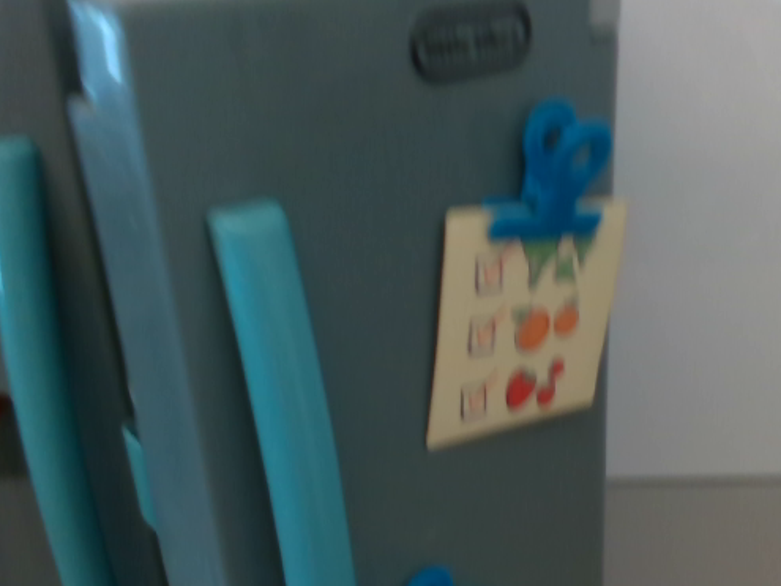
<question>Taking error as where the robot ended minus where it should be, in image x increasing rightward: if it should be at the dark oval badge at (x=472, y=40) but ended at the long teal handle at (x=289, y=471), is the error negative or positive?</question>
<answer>negative</answer>
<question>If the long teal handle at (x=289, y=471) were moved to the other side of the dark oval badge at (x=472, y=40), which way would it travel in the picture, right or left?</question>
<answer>right</answer>
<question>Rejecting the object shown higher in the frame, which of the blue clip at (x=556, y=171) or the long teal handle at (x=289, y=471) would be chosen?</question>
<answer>the long teal handle</answer>
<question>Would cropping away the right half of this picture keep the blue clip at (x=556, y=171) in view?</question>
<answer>no</answer>
